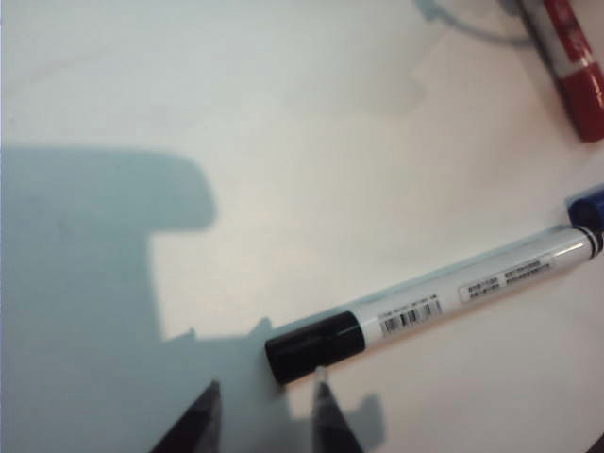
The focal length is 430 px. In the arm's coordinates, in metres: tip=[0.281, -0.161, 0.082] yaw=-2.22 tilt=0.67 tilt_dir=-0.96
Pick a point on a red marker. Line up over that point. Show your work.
Red marker: pixel (576, 67)
Spot straight below the gripper: (244, 357)
Error right in the picture ≈ 0.135 m
Error up in the picture ≈ 0.121 m
Picture right, in the arm's axes = (cos(yaw), sin(yaw)) = (cos(-2.22), sin(-2.22)) = (-0.605, -0.797)
Picture up, in the arm's axes = (-sin(yaw), cos(yaw)) = (0.797, -0.605)
Move = error right × picture right + error up × picture up = 0.135 × (-0.605, -0.797) + 0.121 × (0.797, -0.605) = (0.015, -0.181) m
Target = tip + move = (0.281, -0.161) + (0.015, -0.181) = (0.296, -0.342) m
Distance to move = √(0.015² + (-0.181)²) = 0.182 m
Lined up before moving (within 0.02 m)? 0.182 ≥ 0.02, so no
